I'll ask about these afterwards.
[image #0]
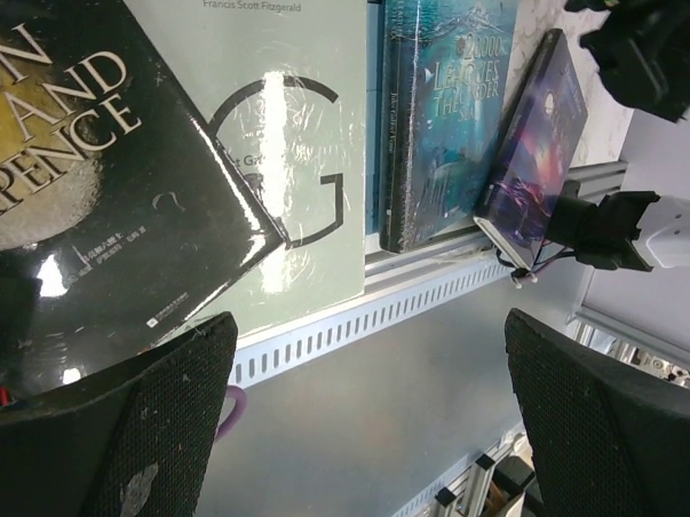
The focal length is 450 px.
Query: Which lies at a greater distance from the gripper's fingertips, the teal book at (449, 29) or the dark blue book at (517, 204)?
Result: The dark blue book.
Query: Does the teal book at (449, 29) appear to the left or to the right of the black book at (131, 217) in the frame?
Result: Right.
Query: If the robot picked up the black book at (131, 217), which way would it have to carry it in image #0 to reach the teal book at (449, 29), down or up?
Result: Up.
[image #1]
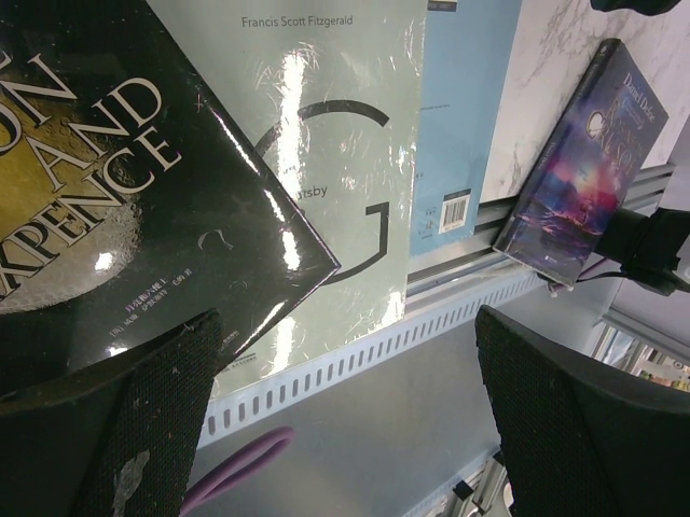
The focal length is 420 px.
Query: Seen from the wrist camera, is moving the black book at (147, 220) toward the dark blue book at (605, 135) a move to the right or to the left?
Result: Right.
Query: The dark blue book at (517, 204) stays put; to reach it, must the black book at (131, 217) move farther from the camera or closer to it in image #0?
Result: Farther.
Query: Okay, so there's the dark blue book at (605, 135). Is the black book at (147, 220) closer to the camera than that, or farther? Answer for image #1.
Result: Closer.
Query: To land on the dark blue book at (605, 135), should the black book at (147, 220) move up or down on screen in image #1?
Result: Up.
